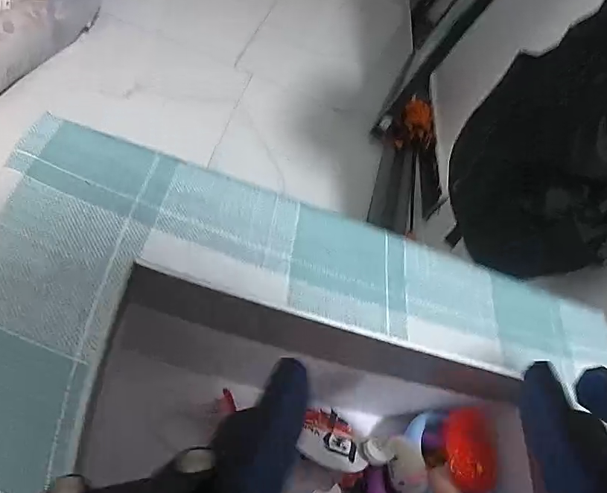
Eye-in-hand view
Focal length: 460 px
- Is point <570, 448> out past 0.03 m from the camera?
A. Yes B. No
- A
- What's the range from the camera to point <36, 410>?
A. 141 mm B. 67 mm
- A
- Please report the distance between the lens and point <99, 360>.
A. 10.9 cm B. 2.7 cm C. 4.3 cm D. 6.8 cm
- A
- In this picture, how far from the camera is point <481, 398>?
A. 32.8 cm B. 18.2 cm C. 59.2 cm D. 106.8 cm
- B
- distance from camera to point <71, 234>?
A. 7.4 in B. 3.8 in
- A
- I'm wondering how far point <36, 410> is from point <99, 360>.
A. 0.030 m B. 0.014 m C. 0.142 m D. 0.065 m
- D
